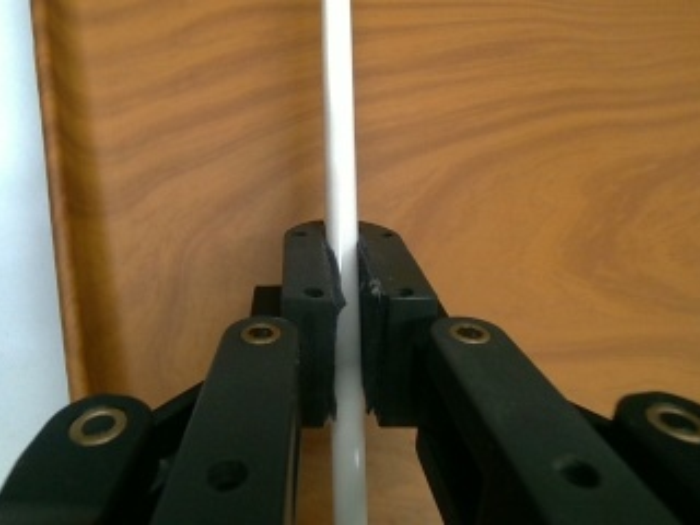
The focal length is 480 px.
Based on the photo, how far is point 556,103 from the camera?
0.153m

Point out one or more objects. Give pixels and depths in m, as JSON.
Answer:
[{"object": "white shaft", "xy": [342, 132], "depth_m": 0.100}]

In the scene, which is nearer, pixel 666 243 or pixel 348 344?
pixel 348 344

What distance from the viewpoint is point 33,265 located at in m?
0.100

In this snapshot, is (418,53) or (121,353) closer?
(121,353)

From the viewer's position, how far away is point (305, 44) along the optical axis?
0.133 meters

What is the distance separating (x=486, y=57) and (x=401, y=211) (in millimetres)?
63

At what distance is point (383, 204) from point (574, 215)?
0.057m

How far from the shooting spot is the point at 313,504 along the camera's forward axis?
0.085 m

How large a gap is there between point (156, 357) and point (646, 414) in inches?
3.35

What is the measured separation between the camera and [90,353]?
0.090 m

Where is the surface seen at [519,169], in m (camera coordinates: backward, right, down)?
(-0.141, 0.048, -0.027)

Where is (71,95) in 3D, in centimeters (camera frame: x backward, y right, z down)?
(-10.8, -6.7, -4.0)

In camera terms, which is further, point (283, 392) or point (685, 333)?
point (685, 333)

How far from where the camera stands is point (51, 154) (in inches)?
3.69

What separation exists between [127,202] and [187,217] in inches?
0.54

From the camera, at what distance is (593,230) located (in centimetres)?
14.1

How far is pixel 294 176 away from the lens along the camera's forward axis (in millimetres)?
119
